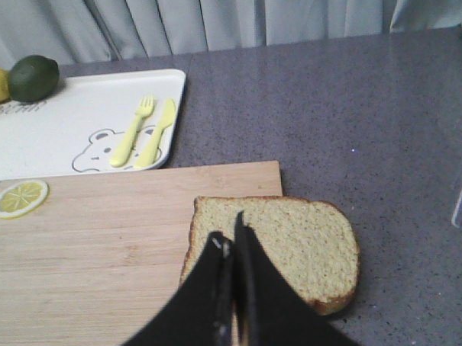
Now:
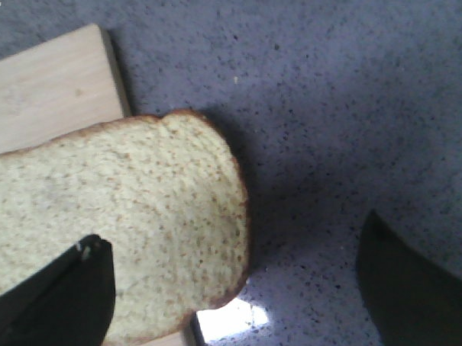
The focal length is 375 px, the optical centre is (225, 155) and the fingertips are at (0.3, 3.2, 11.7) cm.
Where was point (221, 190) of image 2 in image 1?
[343, 244]
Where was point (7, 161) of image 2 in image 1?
[218, 201]
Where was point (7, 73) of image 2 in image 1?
[221, 170]
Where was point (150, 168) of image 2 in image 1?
[301, 222]
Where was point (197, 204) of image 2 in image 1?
[327, 246]
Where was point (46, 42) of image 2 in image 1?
[246, 162]
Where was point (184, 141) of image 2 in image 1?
[323, 215]
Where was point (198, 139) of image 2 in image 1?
[332, 216]
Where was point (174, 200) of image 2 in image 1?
[313, 240]
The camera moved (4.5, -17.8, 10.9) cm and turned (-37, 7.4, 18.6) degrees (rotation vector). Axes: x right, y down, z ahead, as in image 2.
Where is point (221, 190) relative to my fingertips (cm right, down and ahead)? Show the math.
Same point in image 1: (343, 244)
Lens distortion: small
With the camera's turn undone = (343, 244) rotated by (37, -7.4, -18.6) degrees = (280, -43)
Parallax in y = -43 - 190 = -233 px
Pixels from centre = -43 - 155 = -198 px
Depth = (focal length × move down - pixels from centre × move ahead) / parallax = (375 × (-17.8) - (-198) × 10.9) / (-233) = (-6675 - (-2158.2)) / (-233) = -4516.8 / (-233) = 19.4 cm
Right of the camera = (x - centre x) × depth / focal length = (221 - 225) × 19.4 / 375 = -0.2 cm
Down from the camera = (y - centre y) × depth / focal length = (190 - 155) × 19.4 / 375 = 1.8 cm
From the fingertips = (right, down, depth) - fingertips = (-0.2, 1.8, 19.4) - (0.3, 3.2, 11.7) = (-0.5, -1.4, 7.7) cm
Between the fingers? no
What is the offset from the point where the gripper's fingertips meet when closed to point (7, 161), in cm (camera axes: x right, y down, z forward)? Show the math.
Same point in image 1: (218, 201)
Lens distortion: small
With the camera's turn undone = (218, 201) rotated by (37, -7.4, -18.6) degrees = (137, -49)
Parallax in y = -49 - 161 = -210 px
Pixels from centre = -49 - 155 = -204 px
Depth = (focal length × move down - pixels from centre × move ahead) / parallax = (375 × (-17.8) - (-204) × 10.9) / (-210) = (-6675 - (-2223.6)) / (-210) = -4451.4 / (-210) = 21.2 cm
Right of the camera = (x - centre x) × depth / focal length = (7 - 225) × 21.2 / 375 = -12.3 cm
Down from the camera = (y - centre y) × depth / focal length = (161 - 155) × 21.2 / 375 = 0.3 cm
From the fingertips = (right, down, depth) - fingertips = (-12.3, 0.3, 21.2) - (0.3, 3.2, 11.7) = (-12.6, -2.9, 9.5) cm
Between the fingers? no
